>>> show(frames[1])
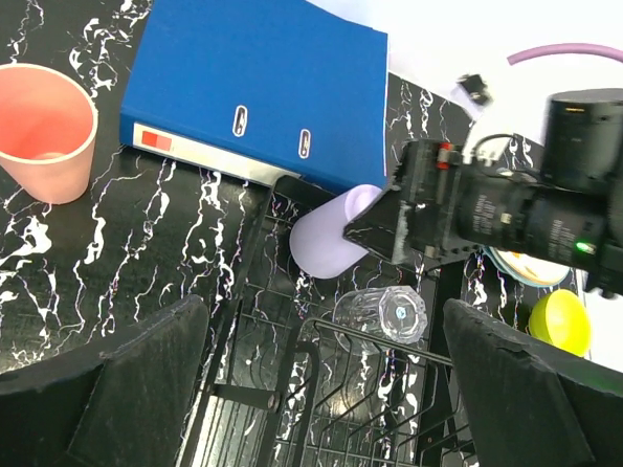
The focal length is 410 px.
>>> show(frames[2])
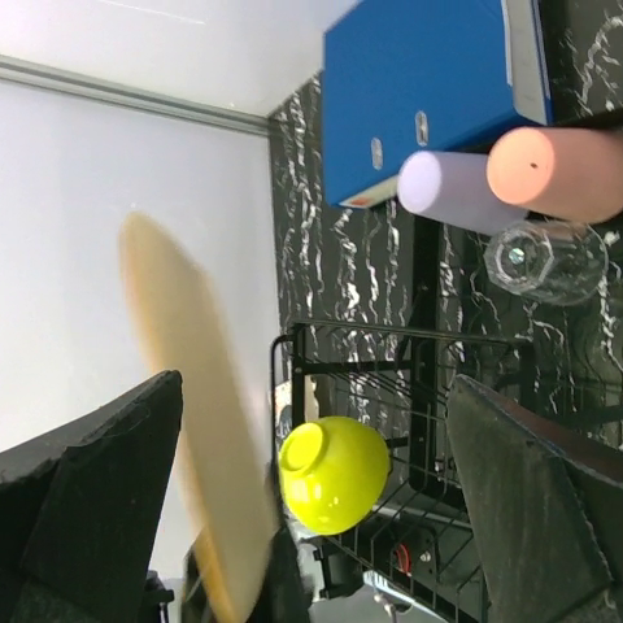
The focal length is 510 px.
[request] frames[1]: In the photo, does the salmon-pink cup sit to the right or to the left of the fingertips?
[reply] left
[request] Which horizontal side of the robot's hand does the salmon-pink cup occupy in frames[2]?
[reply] right
